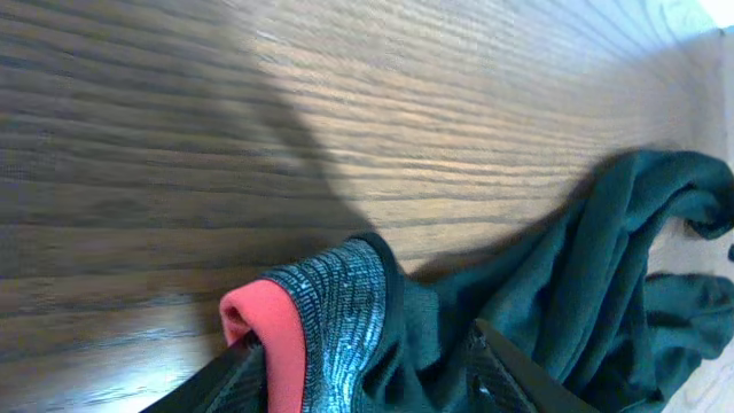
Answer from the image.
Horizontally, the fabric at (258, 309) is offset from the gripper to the left.
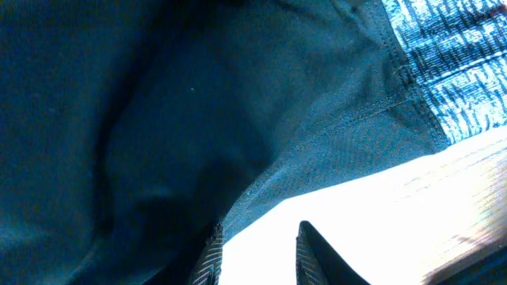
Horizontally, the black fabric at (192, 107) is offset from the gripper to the left.
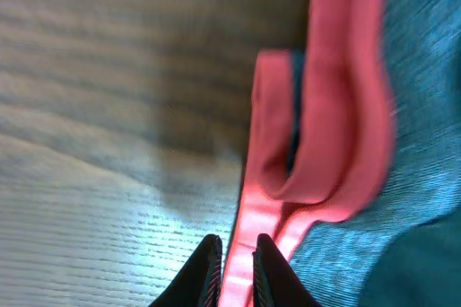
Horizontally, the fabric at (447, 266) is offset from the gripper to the right.
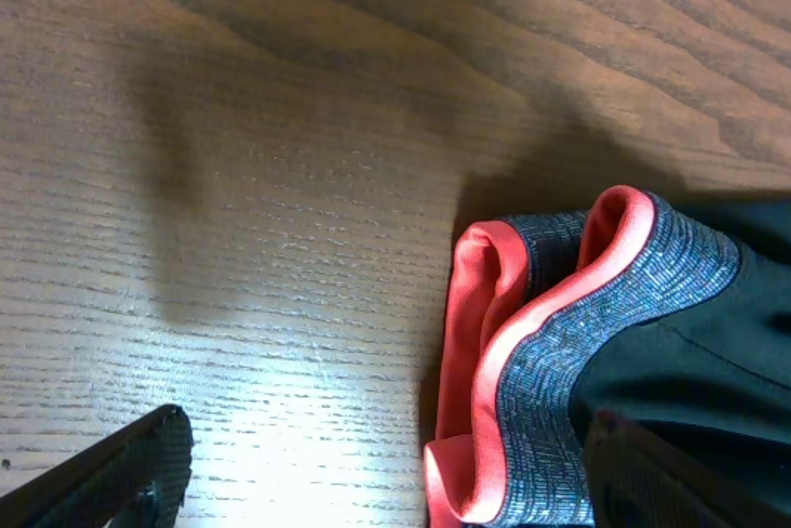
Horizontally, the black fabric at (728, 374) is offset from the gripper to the right.
